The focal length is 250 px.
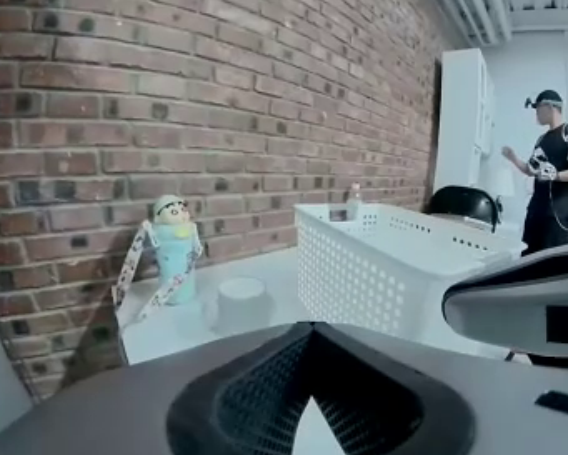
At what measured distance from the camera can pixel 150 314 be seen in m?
0.467

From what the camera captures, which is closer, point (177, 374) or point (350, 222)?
point (177, 374)

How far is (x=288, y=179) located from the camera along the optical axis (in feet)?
2.663

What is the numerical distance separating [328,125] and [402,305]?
2.539 ft

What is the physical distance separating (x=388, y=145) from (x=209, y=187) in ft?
3.109

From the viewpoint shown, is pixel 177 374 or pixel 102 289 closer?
pixel 177 374

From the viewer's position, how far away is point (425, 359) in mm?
70

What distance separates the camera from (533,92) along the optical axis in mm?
1577

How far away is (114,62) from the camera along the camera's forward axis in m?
0.425

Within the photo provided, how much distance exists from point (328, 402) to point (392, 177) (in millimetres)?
1328

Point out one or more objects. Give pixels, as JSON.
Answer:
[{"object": "person", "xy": [550, 175]}]

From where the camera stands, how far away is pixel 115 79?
1.441 ft

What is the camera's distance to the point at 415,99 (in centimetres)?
126.4

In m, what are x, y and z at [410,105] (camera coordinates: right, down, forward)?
(0.725, -0.696, 1.238)

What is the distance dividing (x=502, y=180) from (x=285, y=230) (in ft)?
5.446

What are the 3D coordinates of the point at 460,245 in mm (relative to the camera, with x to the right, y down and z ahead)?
(323, 40, 402)

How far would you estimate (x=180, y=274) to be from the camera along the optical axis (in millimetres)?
480

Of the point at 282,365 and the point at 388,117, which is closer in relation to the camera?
the point at 282,365
